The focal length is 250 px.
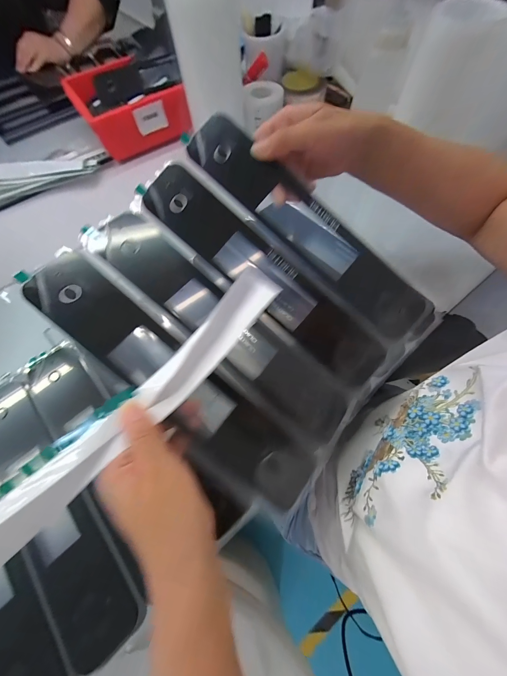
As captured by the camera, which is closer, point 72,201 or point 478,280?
point 478,280

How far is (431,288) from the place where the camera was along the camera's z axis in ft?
1.398

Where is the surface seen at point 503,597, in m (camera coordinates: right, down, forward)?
(0.113, 0.118, 0.111)

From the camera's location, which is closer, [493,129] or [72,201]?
[493,129]

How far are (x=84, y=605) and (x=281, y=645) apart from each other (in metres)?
0.337

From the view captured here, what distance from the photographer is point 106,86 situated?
0.532 m

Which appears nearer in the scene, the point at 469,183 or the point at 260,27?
the point at 469,183

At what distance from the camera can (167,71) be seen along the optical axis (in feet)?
1.697

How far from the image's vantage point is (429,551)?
0.468 feet

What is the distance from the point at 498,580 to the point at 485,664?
32mm

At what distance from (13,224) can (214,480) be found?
0.671m

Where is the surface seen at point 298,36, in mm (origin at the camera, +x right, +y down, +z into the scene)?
(91, -610, 496)

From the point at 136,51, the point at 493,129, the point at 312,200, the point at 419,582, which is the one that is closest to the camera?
the point at 419,582

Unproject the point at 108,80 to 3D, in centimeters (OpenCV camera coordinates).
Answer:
(-31.0, -55.0, 52.4)

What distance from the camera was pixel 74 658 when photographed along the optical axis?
217mm

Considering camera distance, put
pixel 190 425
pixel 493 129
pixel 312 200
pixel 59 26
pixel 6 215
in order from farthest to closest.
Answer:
1. pixel 59 26
2. pixel 6 215
3. pixel 493 129
4. pixel 312 200
5. pixel 190 425

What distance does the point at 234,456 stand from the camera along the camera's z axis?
226mm

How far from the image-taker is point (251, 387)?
0.808 feet

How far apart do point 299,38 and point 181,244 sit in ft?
1.909

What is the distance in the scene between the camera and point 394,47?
0.361 metres

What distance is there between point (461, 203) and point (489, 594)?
1.220 ft

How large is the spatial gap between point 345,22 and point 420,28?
18.1 centimetres

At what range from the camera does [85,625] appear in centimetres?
22.7
